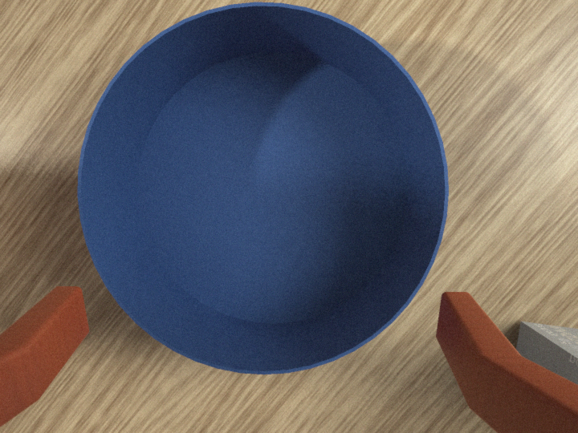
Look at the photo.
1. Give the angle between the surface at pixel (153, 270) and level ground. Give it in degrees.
88°
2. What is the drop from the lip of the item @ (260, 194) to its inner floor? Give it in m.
0.049 meters
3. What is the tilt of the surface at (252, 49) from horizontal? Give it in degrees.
88°
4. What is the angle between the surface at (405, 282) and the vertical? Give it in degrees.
2°
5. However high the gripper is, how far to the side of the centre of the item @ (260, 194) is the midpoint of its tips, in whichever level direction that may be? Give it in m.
0.026 meters
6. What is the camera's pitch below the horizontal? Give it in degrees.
85°
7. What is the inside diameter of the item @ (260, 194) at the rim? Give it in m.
0.124 meters
